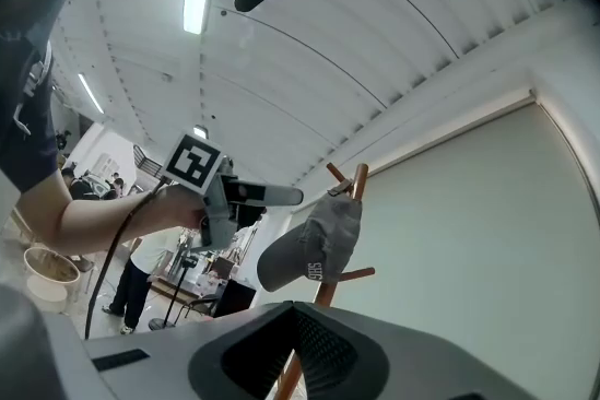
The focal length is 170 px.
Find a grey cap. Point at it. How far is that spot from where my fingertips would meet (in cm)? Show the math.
Where the fingertips would meet: pixel (281, 302), depth ≈ 10.7 cm
Grey cap: pixel (317, 249), depth ≈ 30.5 cm
Ahead = object depth − fingertip depth = 30.5 − 10.7 = 19.8 cm
Right of the fingertips ≈ 5.4 cm
Down from the fingertips ≈ -0.7 cm
Total distance = √(ahead² + right² + down²) = √(19.8² + 5.4² + (-0.7)²) = 20.5 cm
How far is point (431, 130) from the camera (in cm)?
90.7
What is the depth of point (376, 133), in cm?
132.0
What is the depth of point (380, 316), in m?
0.864
